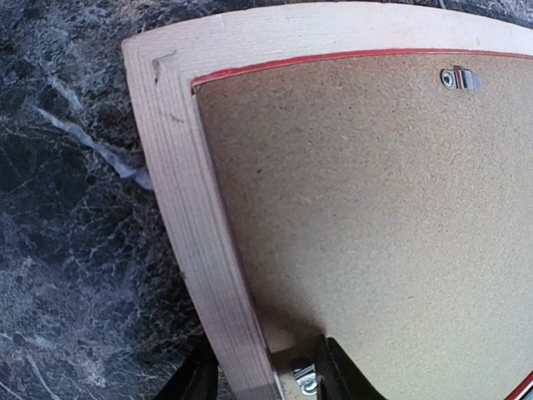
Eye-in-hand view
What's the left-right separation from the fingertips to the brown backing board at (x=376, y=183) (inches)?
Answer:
About 1.4 inches to the right, I think.
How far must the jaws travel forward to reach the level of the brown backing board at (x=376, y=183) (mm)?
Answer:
The brown backing board at (x=376, y=183): 18 millimetres.
